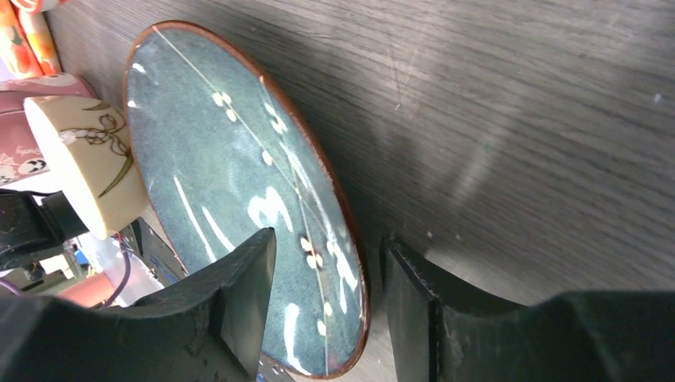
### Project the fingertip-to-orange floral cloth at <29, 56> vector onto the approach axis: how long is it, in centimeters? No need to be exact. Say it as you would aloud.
Twenty-six centimetres.

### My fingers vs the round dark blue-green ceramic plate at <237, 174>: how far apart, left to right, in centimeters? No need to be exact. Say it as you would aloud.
Five centimetres to the left.

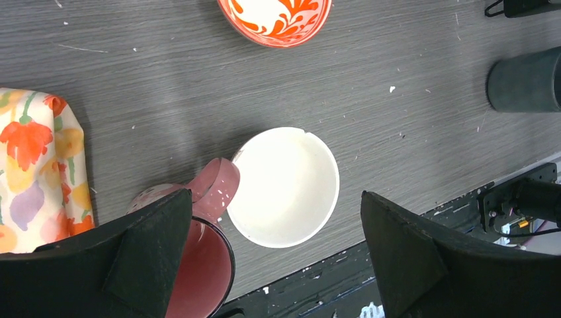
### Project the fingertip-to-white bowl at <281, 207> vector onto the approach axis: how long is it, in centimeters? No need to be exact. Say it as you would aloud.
Eight centimetres.

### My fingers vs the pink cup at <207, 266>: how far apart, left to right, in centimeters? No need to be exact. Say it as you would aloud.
Six centimetres to the left.

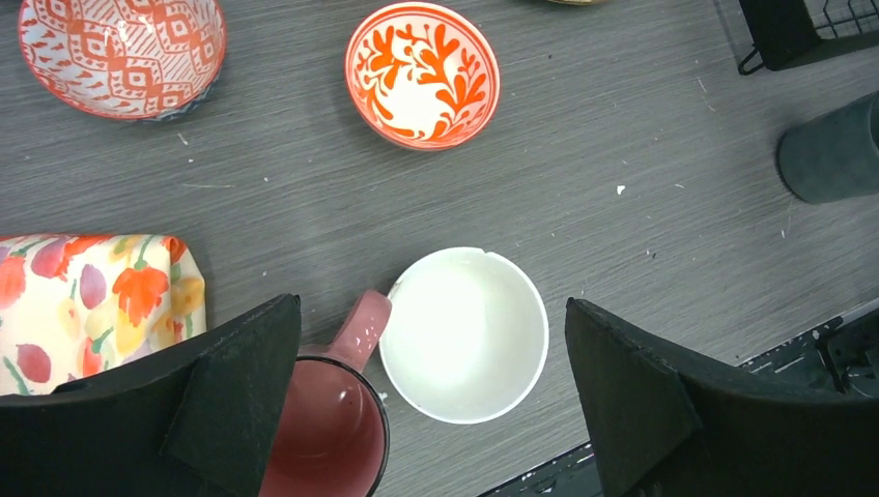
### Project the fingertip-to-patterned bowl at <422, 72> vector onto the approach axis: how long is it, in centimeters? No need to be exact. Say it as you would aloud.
Twenty-six centimetres.

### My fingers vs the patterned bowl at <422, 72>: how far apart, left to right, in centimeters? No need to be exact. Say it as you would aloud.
One centimetre to the left.

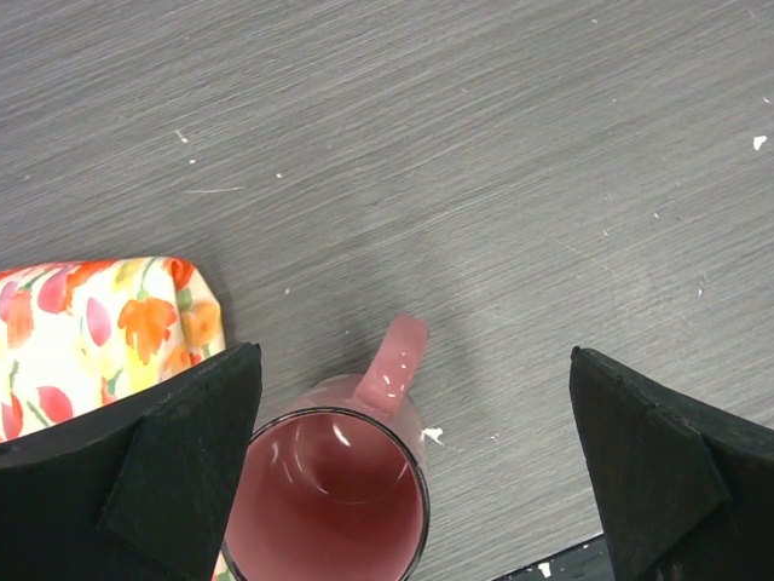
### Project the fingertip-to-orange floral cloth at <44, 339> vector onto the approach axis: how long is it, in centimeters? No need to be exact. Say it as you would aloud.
Eight centimetres.

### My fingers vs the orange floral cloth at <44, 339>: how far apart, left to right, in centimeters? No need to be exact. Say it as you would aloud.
Twenty centimetres to the left.

